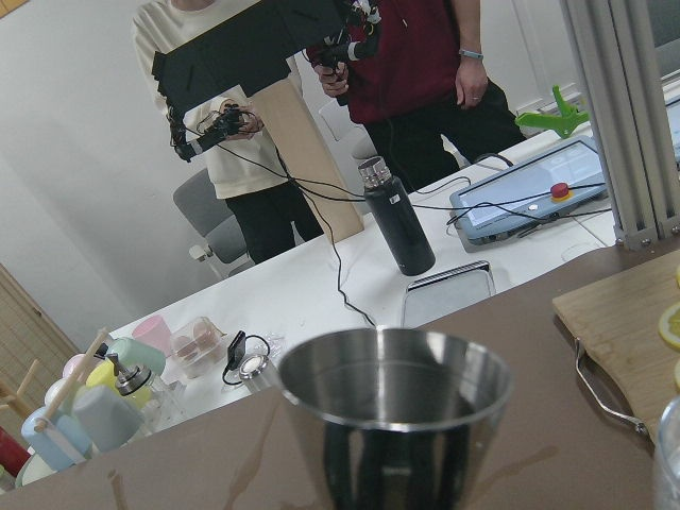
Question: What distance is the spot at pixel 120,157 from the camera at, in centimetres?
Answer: Estimated at 237.2 centimetres.

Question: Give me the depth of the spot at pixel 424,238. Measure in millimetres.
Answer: Roughly 898 millimetres.

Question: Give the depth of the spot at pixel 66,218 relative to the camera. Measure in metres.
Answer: Maybe 2.467 metres.

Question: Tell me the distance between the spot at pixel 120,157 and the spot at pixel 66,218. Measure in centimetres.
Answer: approx 43.3 centimetres

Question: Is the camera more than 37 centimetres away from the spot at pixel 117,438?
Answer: Yes

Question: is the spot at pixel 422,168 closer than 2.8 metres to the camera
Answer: Yes

